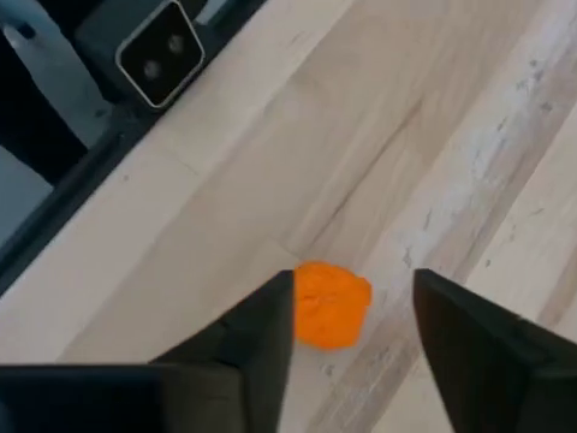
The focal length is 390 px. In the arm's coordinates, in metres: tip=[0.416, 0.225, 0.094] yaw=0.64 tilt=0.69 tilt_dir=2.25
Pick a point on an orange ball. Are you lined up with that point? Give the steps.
Orange ball: at (332, 306)
Spot straight below the gripper: (345, 308)
Offset right in the image ≈ -0.005 m
Offset up in the image ≈ 0.001 m
Image right, in the arm's axes = (cos(yaw), sin(yaw)) = (cos(0.64), sin(0.64)) = (0.802, 0.597)
Image up, in the arm's axes = (-sin(yaw), cos(yaw)) = (-0.597, 0.802)
Move = offset right * image right + offset up * image up = -0.005 * (0.802, 0.597) + 0.001 * (-0.597, 0.802) = (-0.005, -0.002) m
Target = tip + move = (0.416, 0.225) + (-0.005, -0.002) = (0.411, 0.223) m
Distance to move = sqrt((-0.005)^2 + (-0.002)^2) = 0.005 m
Lined up (within 0.02 m)? 0.005 < 0.02, so yes
